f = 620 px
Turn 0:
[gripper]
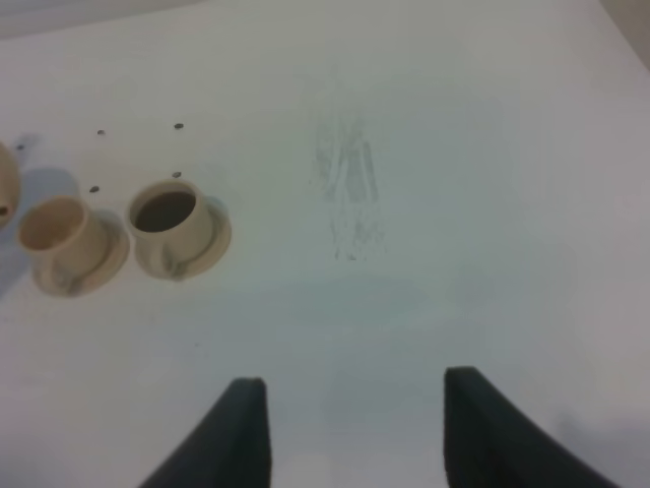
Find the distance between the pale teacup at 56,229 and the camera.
The pale teacup at 56,229 appears at a camera distance of 472 millimetres.

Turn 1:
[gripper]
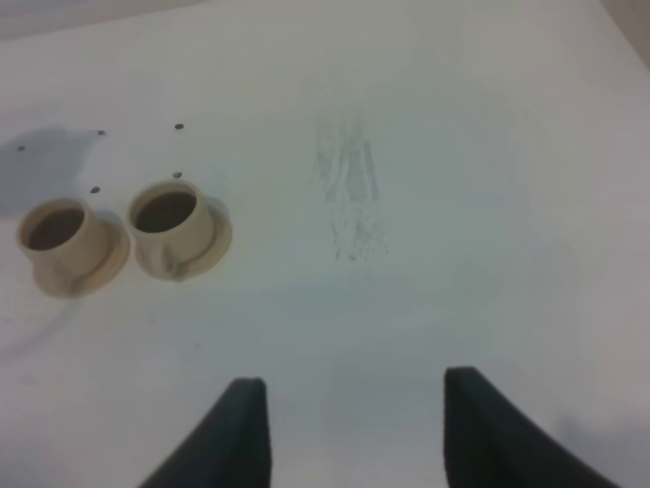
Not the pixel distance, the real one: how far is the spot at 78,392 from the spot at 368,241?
The distance from the spot at 78,392 to the spot at 368,241 is 222 millimetres.

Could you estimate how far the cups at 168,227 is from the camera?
The cups at 168,227 sits 467 millimetres from the camera.

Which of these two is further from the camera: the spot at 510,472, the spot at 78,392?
In this photo, of the spot at 510,472 and the spot at 78,392, the more distant one is the spot at 78,392.

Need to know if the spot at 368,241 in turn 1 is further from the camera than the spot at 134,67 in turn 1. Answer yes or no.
No.

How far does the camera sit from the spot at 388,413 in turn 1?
Along the camera's viewing axis, the spot at 388,413 in turn 1 is 370 millimetres out.

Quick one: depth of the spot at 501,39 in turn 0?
The depth of the spot at 501,39 in turn 0 is 589 millimetres.

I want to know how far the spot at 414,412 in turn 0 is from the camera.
The z-distance from the camera to the spot at 414,412 in turn 0 is 368 millimetres.

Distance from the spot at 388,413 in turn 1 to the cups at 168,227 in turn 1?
Going straight from the cups at 168,227 in turn 1 to the spot at 388,413 in turn 1 covers 216 millimetres.

